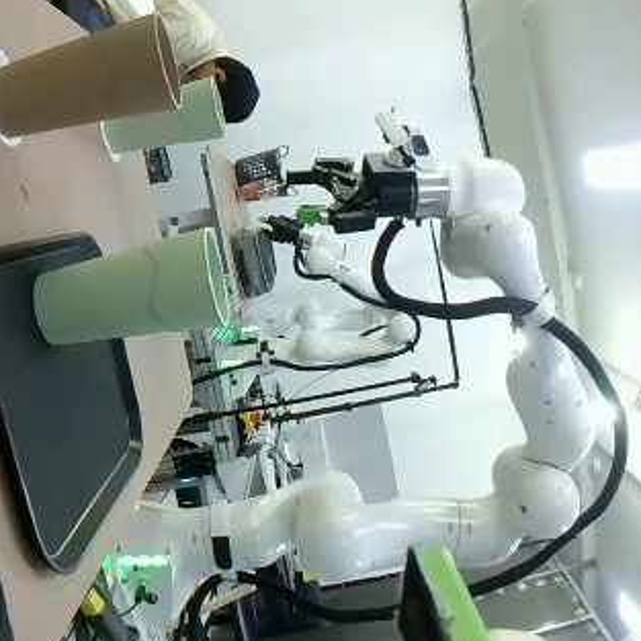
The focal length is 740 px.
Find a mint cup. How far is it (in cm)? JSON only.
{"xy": [166, 287], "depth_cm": 59.9}
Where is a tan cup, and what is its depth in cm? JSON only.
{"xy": [115, 72], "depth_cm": 57.5}
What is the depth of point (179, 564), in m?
1.08
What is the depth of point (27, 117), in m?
0.61
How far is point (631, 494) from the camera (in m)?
3.45
